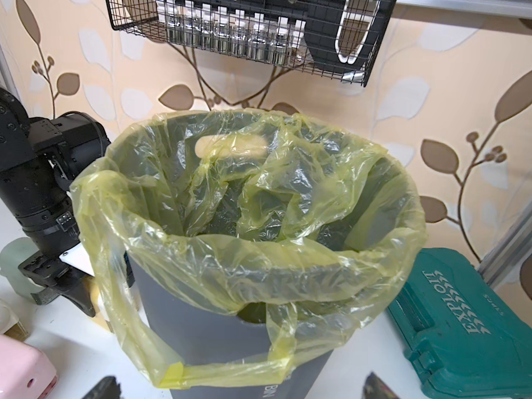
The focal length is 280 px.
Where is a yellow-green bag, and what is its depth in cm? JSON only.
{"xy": [246, 252], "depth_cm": 12.8}
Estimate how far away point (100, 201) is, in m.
0.153
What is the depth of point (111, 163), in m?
0.191
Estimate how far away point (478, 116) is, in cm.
44.9
